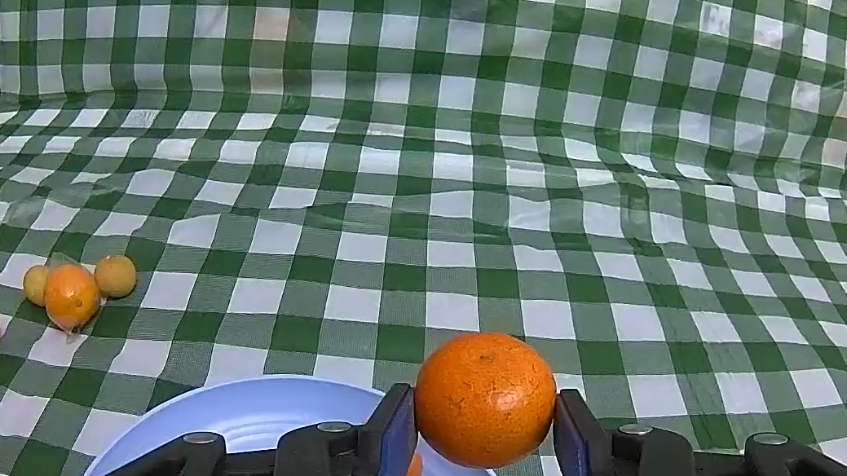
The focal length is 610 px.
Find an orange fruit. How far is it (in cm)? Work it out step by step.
Position in the image: (484, 394)
Endpoints: (484, 332), (484, 467)
Span in the image = 467 - 332 = 135 px
Real span: about 3.2 cm
Depth = focal length * real span / span in the image = 610 * 3.2 / 135 = 14.5 cm
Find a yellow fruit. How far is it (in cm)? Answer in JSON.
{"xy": [113, 272], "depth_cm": 33.5}
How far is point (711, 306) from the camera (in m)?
0.422
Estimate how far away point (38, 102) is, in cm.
50.4
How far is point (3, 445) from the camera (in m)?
0.236
